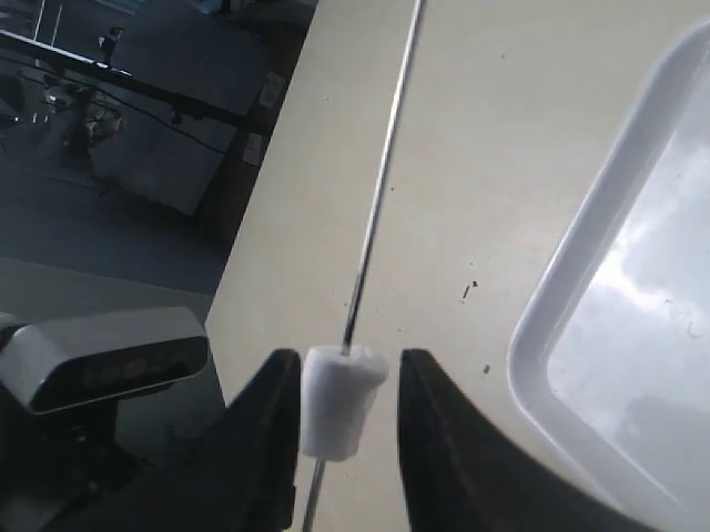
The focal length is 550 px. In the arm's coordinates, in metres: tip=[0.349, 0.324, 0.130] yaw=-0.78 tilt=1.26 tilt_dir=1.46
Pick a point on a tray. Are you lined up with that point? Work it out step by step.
Tray: pixel (610, 359)
Spot straight below the gripper: (353, 388)
Error right in the image ≈ -0.039 m (as if seen from straight overhead; perspective puts the point's pixel right of the landing spot)
Error up in the image ≈ 0.037 m
Image right, in the arm's axes = (cos(yaw), sin(yaw)) = (cos(-0.78), sin(-0.78)) = (0.711, -0.703)
Image up, in the arm's axes = (-sin(yaw), cos(yaw)) = (0.703, 0.711)
Move = error right · image right + error up · image up = -0.039 · (0.711, -0.703) + 0.037 · (0.703, 0.711) = (-0.002, 0.054) m
New position = tip + move = (0.349, 0.324) + (-0.002, 0.054) = (0.347, 0.378) m
Length of the move = √((-0.002)² + 0.054²) = 0.054 m
Lined up (within 0.02 m)? 0.054 ≥ 0.02, so no
